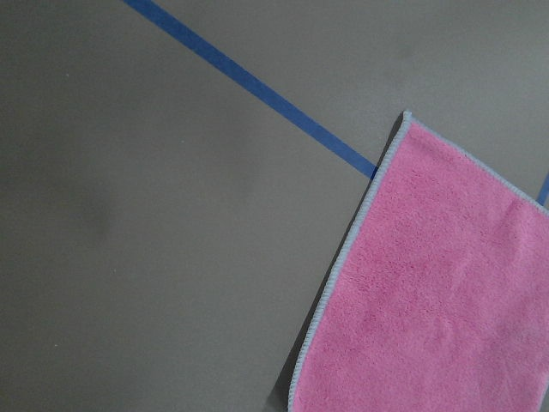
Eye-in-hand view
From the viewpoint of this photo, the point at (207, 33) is 24.0 cm away.
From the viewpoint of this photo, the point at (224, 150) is 24.8 cm away.
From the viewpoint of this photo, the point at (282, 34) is 25.5 cm away.
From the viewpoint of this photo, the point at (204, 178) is 24.5 cm away.
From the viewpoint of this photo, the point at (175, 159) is 23.9 cm away.
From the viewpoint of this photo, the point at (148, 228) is 23.6 cm away.
